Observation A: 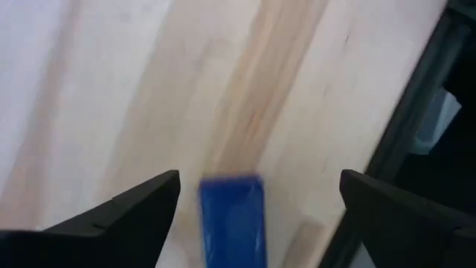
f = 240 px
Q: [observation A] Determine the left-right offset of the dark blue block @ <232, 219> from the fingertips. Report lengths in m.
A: Left: 0.014 meters.
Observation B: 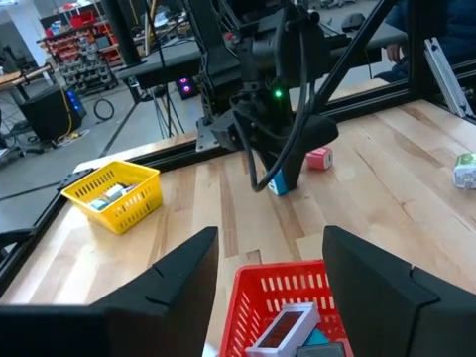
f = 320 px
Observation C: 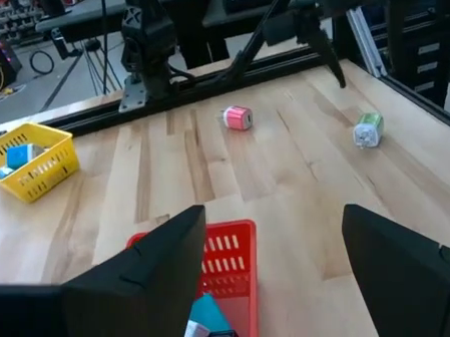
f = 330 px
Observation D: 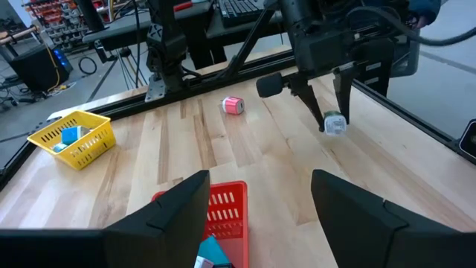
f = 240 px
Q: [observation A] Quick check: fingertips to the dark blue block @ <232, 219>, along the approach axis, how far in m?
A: 0.009 meters.
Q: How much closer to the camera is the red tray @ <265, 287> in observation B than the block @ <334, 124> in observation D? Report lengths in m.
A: 0.051 meters.
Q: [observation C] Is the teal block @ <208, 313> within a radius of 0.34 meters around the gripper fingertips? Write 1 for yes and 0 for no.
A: 1
